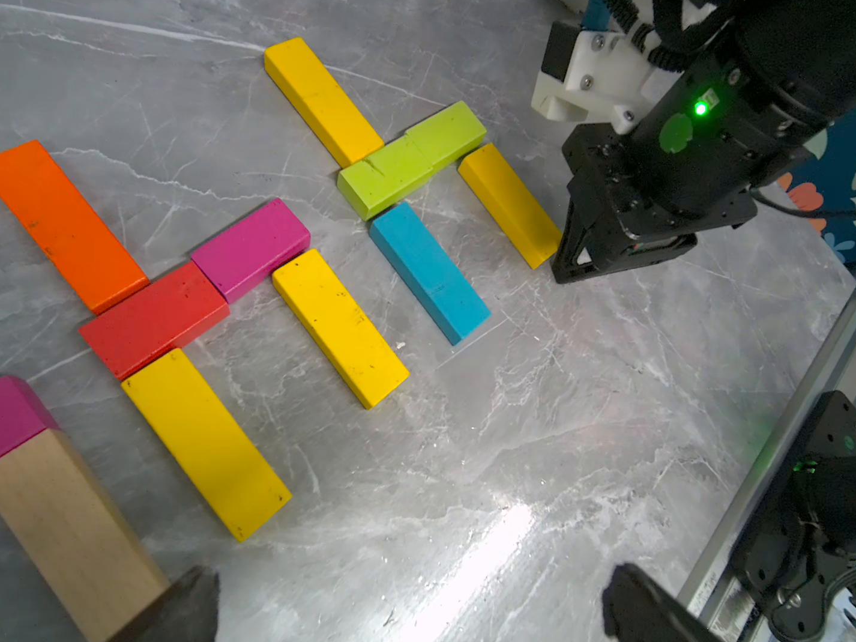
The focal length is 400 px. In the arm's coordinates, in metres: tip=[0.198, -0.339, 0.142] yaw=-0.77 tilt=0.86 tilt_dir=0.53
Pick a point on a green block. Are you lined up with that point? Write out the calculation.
Green block: at (451, 132)
Spot straight below the gripper: (350, 544)
Error right in the picture ≈ 0.053 m
Error up in the picture ≈ 0.255 m
Picture right, in the arm's axes = (cos(yaw), sin(yaw)) = (cos(-0.77), sin(-0.77)) = (0.718, -0.696)
Picture up, in the arm's axes = (-sin(yaw), cos(yaw)) = (0.696, 0.718)
Move = error right * picture right + error up * picture up = 0.053 * (0.718, -0.696) + 0.255 * (0.696, 0.718) = (0.216, 0.146) m
New position = tip + move = (0.198, -0.339) + (0.216, 0.146) = (0.414, -0.193) m
Distance to move = sqrt(0.216^2 + 0.146^2) = 0.261 m
Lined up (within 0.02 m)? 0.261 >= 0.02, so no
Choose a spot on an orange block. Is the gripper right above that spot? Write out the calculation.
Orange block: at (23, 172)
Spot straight below the gripper: (350, 544)
Error right in the picture ≈ -0.176 m
Error up in the picture ≈ 0.165 m
Picture right, in the arm's axes = (cos(yaw), sin(yaw)) = (cos(-0.77), sin(-0.77)) = (0.718, -0.696)
Picture up, in the arm's axes = (-sin(yaw), cos(yaw)) = (0.696, 0.718)
Move = error right * picture right + error up * picture up = -0.176 * (0.718, -0.696) + 0.165 * (0.696, 0.718) = (-0.012, 0.241) m
New position = tip + move = (0.198, -0.339) + (-0.012, 0.241) = (0.186, -0.098) m
Distance to move = sqrt((-0.012)^2 + 0.241^2) = 0.241 m
Lined up (within 0.02 m)? 0.241 >= 0.02, so no
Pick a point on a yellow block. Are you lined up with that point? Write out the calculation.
Yellow block: at (186, 415)
Spot straight below the gripper: (350, 544)
Error right in the picture ≈ -0.084 m
Error up in the picture ≈ 0.056 m
Picture right, in the arm's axes = (cos(yaw), sin(yaw)) = (cos(-0.77), sin(-0.77)) = (0.718, -0.696)
Picture up, in the arm's axes = (-sin(yaw), cos(yaw)) = (0.696, 0.718)
Move = error right * picture right + error up * picture up = -0.084 * (0.718, -0.696) + 0.056 * (0.696, 0.718) = (-0.021, 0.099) m
New position = tip + move = (0.198, -0.339) + (-0.021, 0.099) = (0.177, -0.240) m
Distance to move = sqrt((-0.021)^2 + 0.099^2) = 0.101 m
Lined up (within 0.02 m)? 0.101 >= 0.02, so no
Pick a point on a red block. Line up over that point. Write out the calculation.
Red block: at (179, 307)
Spot straight below the gripper: (350, 544)
Error right in the picture ≈ -0.096 m
Error up in the picture ≈ 0.108 m
Picture right, in the arm's axes = (cos(yaw), sin(yaw)) = (cos(-0.77), sin(-0.77)) = (0.718, -0.696)
Picture up, in the arm's axes = (-sin(yaw), cos(yaw)) = (0.696, 0.718)
Move = error right * picture right + error up * picture up = -0.096 * (0.718, -0.696) + 0.108 * (0.696, 0.718) = (0.006, 0.144) m
New position = tip + move = (0.198, -0.339) + (0.006, 0.144) = (0.204, -0.195) m
Distance to move = sqrt(0.006^2 + 0.144^2) = 0.144 m
Lined up to begin with (within 0.02 m)? 0.144 >= 0.02, so no
